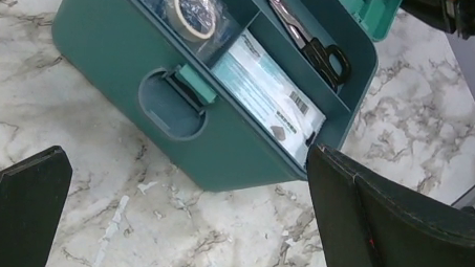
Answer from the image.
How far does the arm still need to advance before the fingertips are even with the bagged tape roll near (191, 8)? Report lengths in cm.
about 13.6 centimetres
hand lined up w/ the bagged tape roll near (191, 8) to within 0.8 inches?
no
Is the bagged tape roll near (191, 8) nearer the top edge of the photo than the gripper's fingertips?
yes
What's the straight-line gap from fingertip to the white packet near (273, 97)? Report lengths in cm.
about 15.7 centimetres
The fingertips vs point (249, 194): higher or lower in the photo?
higher
